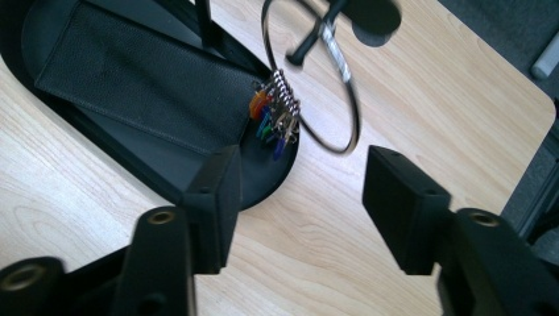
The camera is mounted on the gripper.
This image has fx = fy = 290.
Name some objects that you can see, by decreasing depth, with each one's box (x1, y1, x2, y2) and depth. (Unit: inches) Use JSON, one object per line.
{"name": "colourful small key", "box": [273, 138, 286, 161], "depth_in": 11.3}
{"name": "black tray", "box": [0, 0, 298, 209], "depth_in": 10.7}
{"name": "black leather wallet", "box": [36, 1, 260, 155], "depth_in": 10.6}

